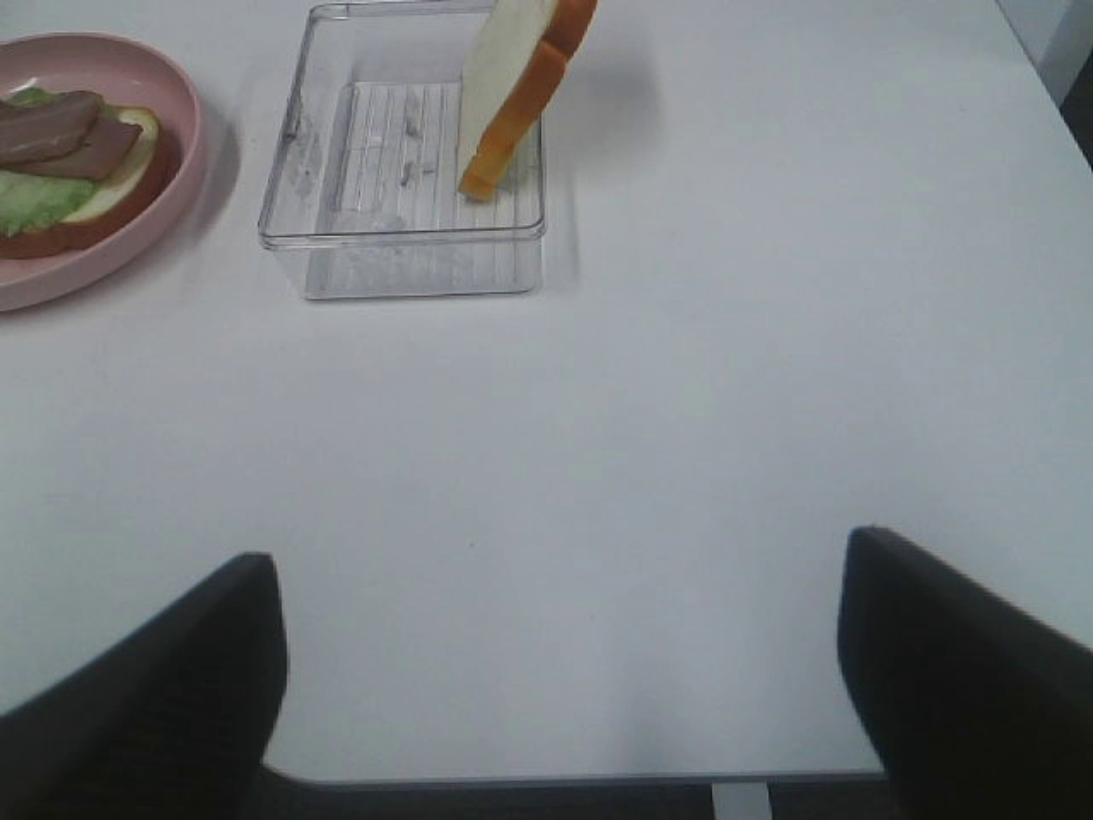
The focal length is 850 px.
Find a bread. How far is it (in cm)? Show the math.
Location: (127, 192)
Endpoints: (40, 256), (161, 129)
Apparent size = √((161 - 40)² + (256 - 129)²) = 175 px
Physical size ≈ 9.4 cm
Depth = focal length · physical size / apparent size = 850 · 9.4 / 175 = 45.7 cm
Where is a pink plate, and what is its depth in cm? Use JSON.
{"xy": [127, 72], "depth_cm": 51.3}
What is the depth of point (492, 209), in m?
0.463
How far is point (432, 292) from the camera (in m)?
0.427
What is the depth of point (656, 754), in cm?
30.8
